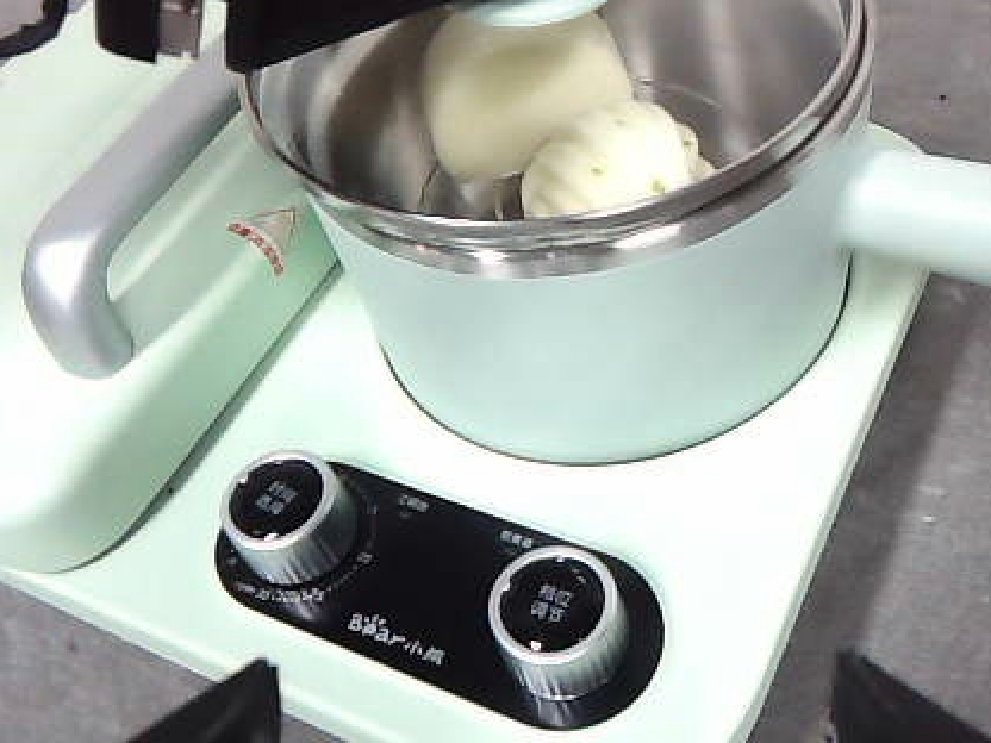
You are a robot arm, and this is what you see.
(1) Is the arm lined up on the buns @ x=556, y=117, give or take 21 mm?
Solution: no
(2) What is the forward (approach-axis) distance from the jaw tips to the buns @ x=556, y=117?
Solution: It's 22.4 cm.
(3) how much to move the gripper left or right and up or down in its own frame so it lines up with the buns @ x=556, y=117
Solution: It's 0.1 cm to the right and 4.5 cm up in the gripper's frame.
